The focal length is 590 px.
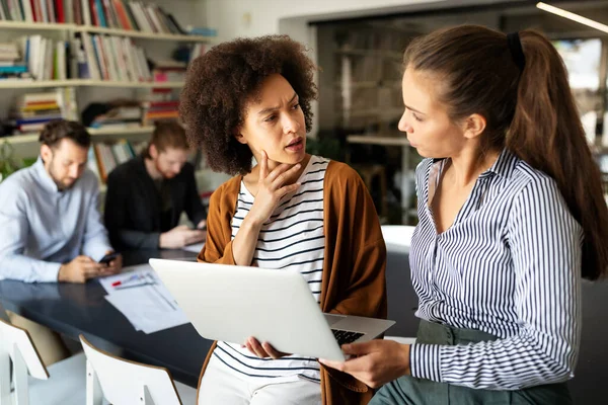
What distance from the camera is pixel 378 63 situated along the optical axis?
4.59 meters

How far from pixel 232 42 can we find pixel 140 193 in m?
1.78

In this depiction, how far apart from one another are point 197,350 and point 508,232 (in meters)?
1.04

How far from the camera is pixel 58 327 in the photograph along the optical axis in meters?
1.96

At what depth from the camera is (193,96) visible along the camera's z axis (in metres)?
1.53

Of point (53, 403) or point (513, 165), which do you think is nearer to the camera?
point (513, 165)

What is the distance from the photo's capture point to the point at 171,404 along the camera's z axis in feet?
4.76

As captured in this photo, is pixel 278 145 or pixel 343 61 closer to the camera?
pixel 278 145

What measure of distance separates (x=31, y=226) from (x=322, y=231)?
1.66 metres

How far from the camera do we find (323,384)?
53.2 inches

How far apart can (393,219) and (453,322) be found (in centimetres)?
365

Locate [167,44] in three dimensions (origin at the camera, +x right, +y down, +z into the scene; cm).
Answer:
(-115, -134, 497)

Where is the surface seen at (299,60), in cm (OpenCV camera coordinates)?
(-1, -38, 157)

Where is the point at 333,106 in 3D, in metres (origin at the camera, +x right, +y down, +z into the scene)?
(0.25, -0.80, 4.91)

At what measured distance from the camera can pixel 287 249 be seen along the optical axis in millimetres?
1458

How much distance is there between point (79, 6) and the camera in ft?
13.3

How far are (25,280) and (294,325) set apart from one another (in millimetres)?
1641

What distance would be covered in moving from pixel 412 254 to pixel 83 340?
930 millimetres

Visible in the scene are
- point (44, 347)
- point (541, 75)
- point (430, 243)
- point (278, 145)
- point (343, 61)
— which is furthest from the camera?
point (343, 61)

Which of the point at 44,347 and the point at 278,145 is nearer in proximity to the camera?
the point at 278,145

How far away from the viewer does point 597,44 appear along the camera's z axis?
3584mm

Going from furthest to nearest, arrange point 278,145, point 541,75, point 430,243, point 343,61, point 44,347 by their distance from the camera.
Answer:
1. point 343,61
2. point 44,347
3. point 278,145
4. point 430,243
5. point 541,75

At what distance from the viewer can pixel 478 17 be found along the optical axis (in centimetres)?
402
